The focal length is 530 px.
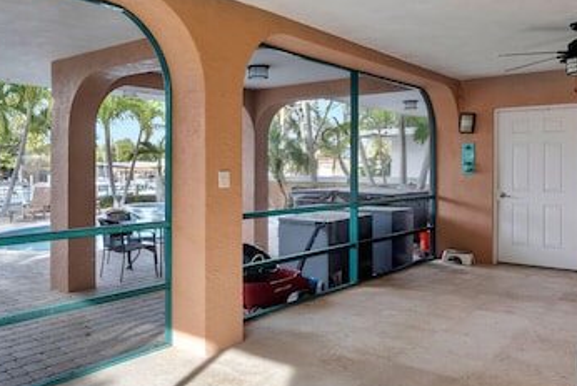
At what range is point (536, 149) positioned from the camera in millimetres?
7523

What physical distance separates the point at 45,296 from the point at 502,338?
4.05 meters

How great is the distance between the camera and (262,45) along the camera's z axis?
15.2 feet

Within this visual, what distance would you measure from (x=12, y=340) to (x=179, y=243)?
159 centimetres

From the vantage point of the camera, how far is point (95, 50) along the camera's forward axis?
16.2 feet

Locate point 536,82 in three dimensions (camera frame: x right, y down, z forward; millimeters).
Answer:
(3063, -1412, 7425)

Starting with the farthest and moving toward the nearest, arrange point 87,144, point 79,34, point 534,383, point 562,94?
point 562,94 → point 87,144 → point 79,34 → point 534,383

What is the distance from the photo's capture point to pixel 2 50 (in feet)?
14.6

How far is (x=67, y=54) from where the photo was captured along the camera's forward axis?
485 cm

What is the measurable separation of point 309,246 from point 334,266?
0.43 meters

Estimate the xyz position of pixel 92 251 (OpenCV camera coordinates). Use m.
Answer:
(-2.06, 0.61, 5.32)

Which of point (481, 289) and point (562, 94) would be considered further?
point (562, 94)

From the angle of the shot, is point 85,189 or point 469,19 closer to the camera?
point 469,19

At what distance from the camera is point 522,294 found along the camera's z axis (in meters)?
5.98

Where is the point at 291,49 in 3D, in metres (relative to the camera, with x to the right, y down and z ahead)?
(0.00, -1.31, 4.89)

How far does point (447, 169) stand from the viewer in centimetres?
796

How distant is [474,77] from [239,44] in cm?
480

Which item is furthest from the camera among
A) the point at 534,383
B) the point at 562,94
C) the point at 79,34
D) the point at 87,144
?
the point at 562,94

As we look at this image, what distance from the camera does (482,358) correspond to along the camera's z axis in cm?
397

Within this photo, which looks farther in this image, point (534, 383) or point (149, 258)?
point (149, 258)

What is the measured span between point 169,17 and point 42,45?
1891 millimetres

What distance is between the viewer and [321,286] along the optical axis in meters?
5.90

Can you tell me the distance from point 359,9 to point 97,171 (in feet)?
10.7
